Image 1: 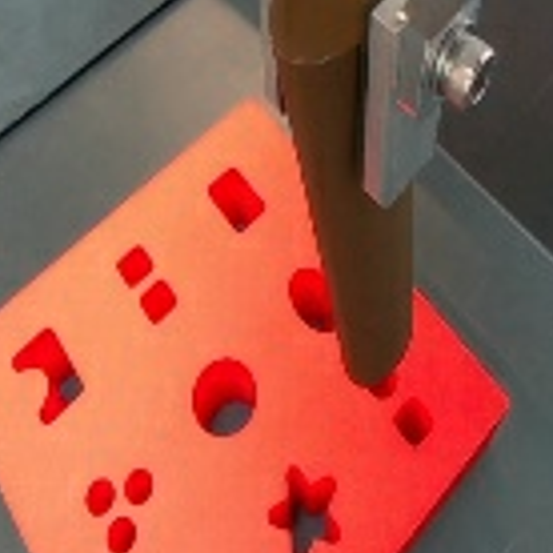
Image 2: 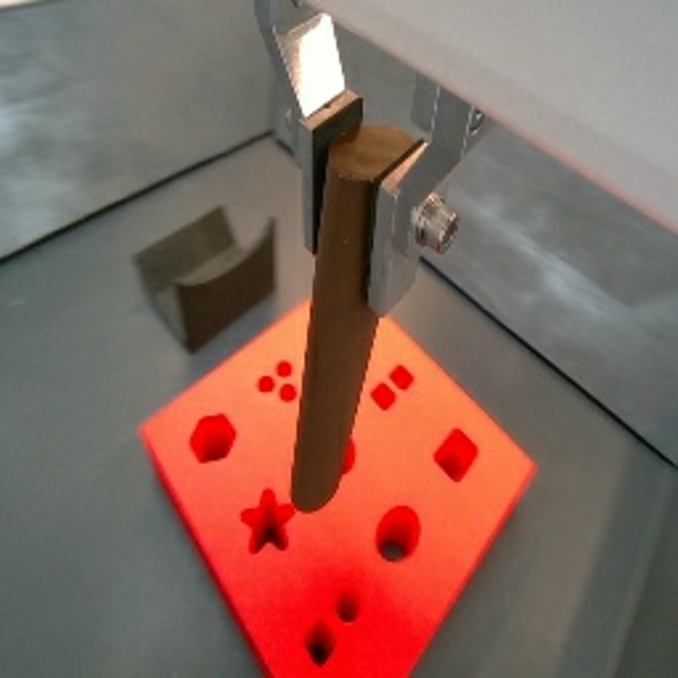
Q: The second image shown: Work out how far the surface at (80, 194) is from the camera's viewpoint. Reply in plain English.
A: It's about 0.526 m away.
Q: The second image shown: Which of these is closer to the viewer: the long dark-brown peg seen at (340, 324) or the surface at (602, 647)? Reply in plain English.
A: Closer: the long dark-brown peg seen at (340, 324)
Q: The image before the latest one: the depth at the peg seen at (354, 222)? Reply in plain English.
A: That's 0.164 m.
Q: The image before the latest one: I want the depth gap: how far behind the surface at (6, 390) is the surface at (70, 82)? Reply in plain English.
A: By about 0.154 m.
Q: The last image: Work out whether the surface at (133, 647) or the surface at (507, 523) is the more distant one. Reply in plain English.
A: That would be the surface at (507, 523).
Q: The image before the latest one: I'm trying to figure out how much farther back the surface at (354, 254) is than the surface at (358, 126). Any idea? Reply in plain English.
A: Close to 0.040 m.
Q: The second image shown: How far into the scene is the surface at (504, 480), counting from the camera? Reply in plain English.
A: I'd estimate 0.327 m.
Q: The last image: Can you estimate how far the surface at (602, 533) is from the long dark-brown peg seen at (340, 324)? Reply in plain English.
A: They're about 0.339 m apart.
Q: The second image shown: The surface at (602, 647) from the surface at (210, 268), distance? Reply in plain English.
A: About 0.463 m apart.
